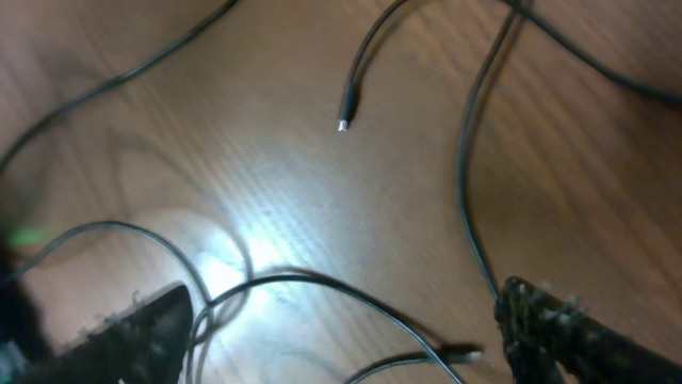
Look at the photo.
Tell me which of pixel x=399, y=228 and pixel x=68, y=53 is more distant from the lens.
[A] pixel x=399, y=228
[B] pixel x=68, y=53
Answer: B
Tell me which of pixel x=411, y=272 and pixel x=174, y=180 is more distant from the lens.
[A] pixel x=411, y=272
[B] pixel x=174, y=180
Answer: B
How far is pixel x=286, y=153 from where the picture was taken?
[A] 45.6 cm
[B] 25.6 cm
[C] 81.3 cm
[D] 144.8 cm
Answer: B
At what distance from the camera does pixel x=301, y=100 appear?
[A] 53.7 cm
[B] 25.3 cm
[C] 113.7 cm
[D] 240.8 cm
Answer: B
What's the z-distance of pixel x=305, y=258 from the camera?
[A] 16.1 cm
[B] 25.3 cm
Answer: B
